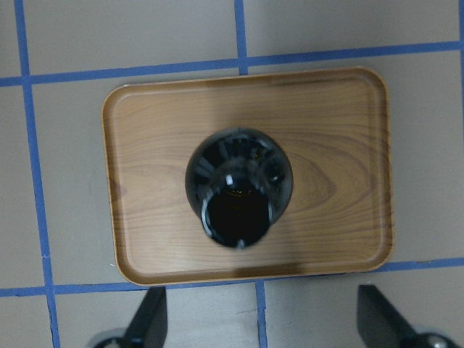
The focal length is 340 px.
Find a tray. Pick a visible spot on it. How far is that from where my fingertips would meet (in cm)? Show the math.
Where the fingertips would meet: at (259, 295), depth ≈ 16.0 cm
Tray: at (326, 116), depth ≈ 37.0 cm
Ahead = object depth - fingertip depth = 37.0 - 16.0 = 21.0 cm
Right of the fingertips ≈ 8.9 cm
Down from the fingertips ≈ -12.1 cm
Straight-line distance = √(ahead² + right² + down²) = √(21.0² + 8.9² + (-12.1)²) = 25.8 cm
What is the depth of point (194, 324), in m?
0.390
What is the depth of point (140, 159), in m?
0.376
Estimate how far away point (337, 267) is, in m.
0.382
